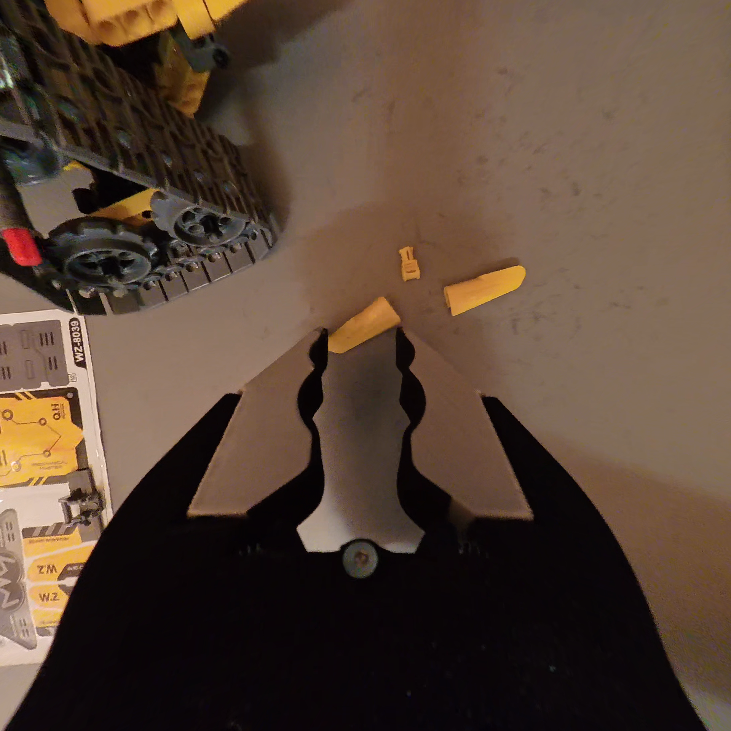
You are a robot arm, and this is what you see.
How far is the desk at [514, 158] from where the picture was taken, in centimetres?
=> 15.3 cm
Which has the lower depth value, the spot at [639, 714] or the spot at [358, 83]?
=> The spot at [639, 714]
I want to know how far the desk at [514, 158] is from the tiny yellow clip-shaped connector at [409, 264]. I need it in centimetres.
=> 7.5 cm
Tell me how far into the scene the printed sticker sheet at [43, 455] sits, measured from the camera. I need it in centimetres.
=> 16.5 cm
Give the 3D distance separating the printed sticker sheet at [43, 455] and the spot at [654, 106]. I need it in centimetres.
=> 36.0 cm
